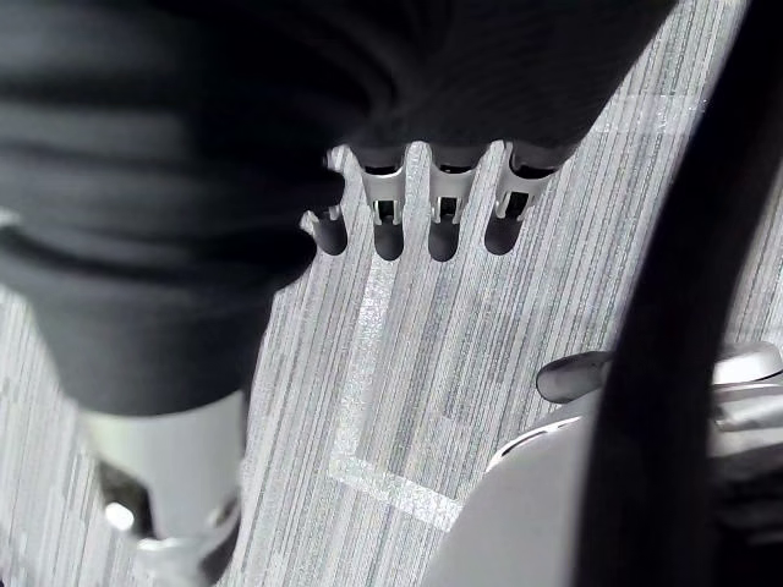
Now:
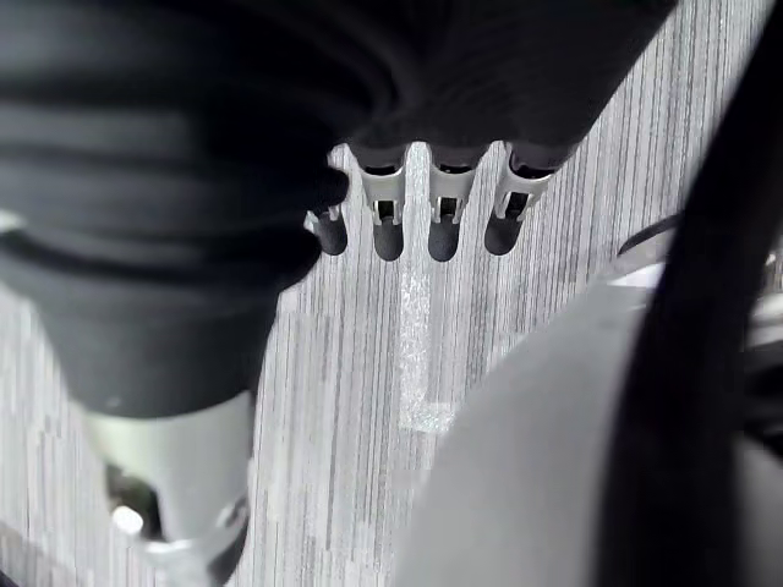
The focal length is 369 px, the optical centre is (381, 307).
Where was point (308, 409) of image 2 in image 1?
[248, 437]
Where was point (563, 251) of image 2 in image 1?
[498, 351]
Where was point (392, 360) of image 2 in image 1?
[332, 410]
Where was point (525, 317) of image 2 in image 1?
[455, 402]
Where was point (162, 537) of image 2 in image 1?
on the gripper
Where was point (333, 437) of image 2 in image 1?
[266, 469]
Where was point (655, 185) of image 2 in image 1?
[585, 314]
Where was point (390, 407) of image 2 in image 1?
[323, 454]
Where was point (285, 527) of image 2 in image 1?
hidden
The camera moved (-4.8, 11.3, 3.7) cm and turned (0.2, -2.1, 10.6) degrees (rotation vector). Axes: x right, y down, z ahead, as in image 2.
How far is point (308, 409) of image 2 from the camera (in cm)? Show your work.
Same point in image 1: (248, 437)
Lens distortion: small
Without the rotation = (248, 437) rotated by (-0.2, 2.1, -10.6) degrees = (289, 458)
Parallax in y = 458 - 409 = 49 px
Pixels from centre = 458 - 307 = 151 px
Depth = (focal length * move down - pixels from centre * move ahead) / parallax = (369 * 11.3 - 151 * 3.7) / 49 = (4169.7 - 558.7) / 49 = 3611 / 49 = 73.7 cm
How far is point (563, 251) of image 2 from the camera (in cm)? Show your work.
Same point in image 1: (498, 351)
Lens distortion: small
Without the rotation = (498, 351) rotated by (-0.2, 2.1, -10.6) degrees = (519, 329)
Parallax in y = 329 - 251 = 78 px
Pixels from centre = 329 - 307 = 22 px
Depth = (focal length * move down - pixels from centre * move ahead) / parallax = (369 * 11.3 - 22 * 3.7) / 78 = (4169.7 - 81.4) / 78 = 4088.3 / 78 = 52.4 cm
